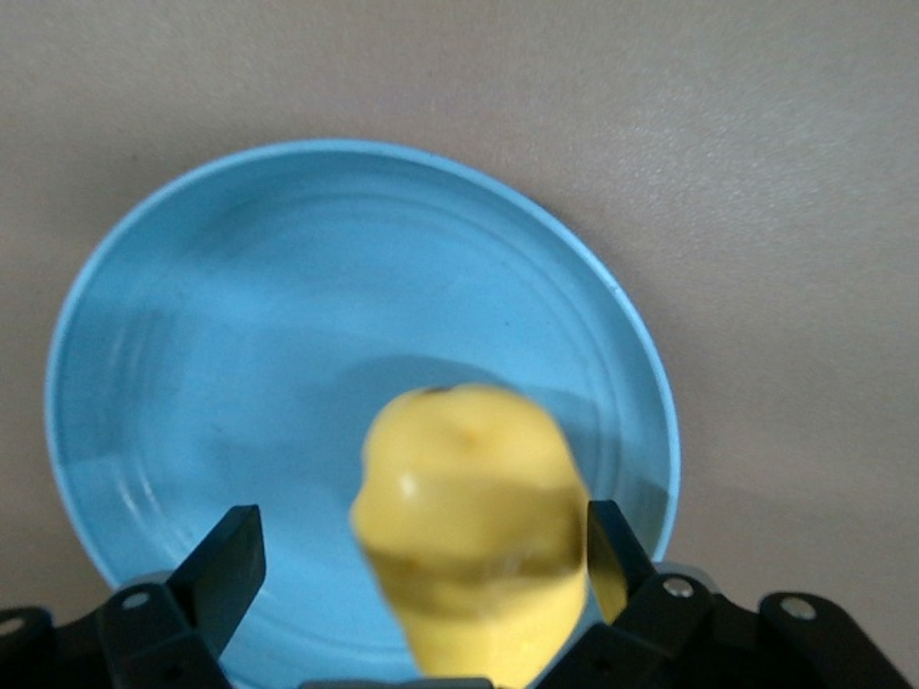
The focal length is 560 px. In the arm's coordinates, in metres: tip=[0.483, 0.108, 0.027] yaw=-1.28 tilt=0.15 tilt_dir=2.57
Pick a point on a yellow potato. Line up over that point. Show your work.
Yellow potato: at (470, 508)
Going straight down, the gripper lands at: (426, 548)
Offset right in the image ≈ 0.015 m
Offset up in the image ≈ 0.018 m
Image right, in the arm's axes = (cos(yaw), sin(yaw)) = (cos(-1.28), sin(-1.28)) = (0.287, -0.958)
Image up, in the arm's axes = (-sin(yaw), cos(yaw)) = (0.958, 0.287)
Move = offset right * image right + offset up * image up = 0.015 * (0.287, -0.958) + 0.018 * (0.958, 0.287) = (0.022, -0.009) m
New position = tip + move = (0.483, 0.108) + (0.022, -0.009) = (0.505, 0.099) m
Length of the move = sqrt(0.022^2 + (-0.009)^2) = 0.024 m
Already lined up (within 0.02 m)? 0.024 >= 0.02, so no
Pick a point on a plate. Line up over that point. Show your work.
Plate: at (297, 283)
Going straight down, the gripper lands at: (426, 548)
Offset right in the image ≈ -0.044 m
Offset up in the image ≈ 0.076 m
Image right, in the arm's axes = (cos(yaw), sin(yaw)) = (cos(-1.28), sin(-1.28)) = (0.287, -0.958)
Image up, in the arm's axes = (-sin(yaw), cos(yaw)) = (0.958, 0.287)
Move = offset right * image right + offset up * image up = -0.044 * (0.287, -0.958) + 0.076 * (0.958, 0.287) = (0.060, 0.064) m
New position = tip + move = (0.483, 0.108) + (0.060, 0.064) = (0.543, 0.172) m
Length of the move = sqrt(0.060^2 + 0.064^2) = 0.088 m
Already lined up (within 0.02 m)? 0.088 >= 0.02, so no
